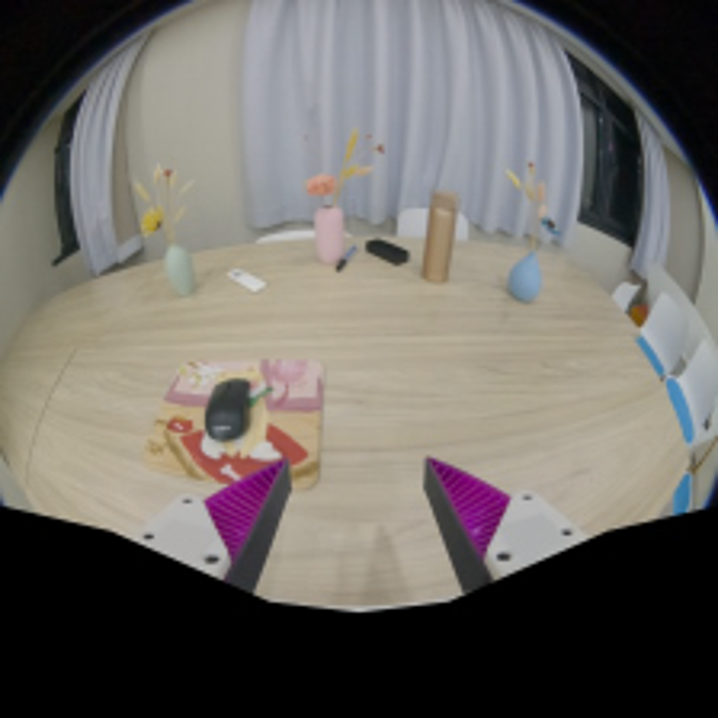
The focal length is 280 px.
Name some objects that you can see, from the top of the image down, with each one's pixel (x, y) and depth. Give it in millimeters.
dried flower: [322, 184], 508 mm
brown cylindrical bottle: [443, 209], 507 mm
pink vase: [328, 222], 599 mm
white chair: [411, 222], 1112 mm
black case: [389, 251], 689 mm
light green vase: [177, 261], 516 mm
blue vase: [524, 280], 542 mm
white remote control: [248, 280], 615 mm
colorful mouse pad: [290, 392], 386 mm
black computer mouse: [229, 405], 325 mm

